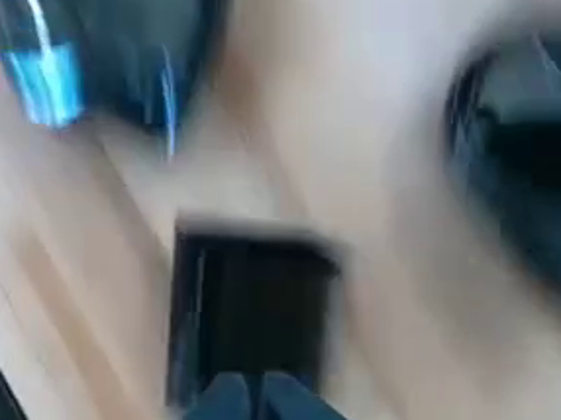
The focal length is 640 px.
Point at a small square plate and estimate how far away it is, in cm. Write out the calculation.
Pixel: (250, 305)
Opposite edges: (171, 312), (325, 321)
Apparent size = sqrt((325 - 171)**2 + (321 - 312)**2) = 154 px
Actual size ~ 5.0 cm
Depth = focal length * actual size / apparent size = 640 * 5.0 / 154 = 20.8 cm
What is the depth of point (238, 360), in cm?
19.7
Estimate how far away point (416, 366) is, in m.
0.185
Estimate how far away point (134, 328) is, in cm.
22.5
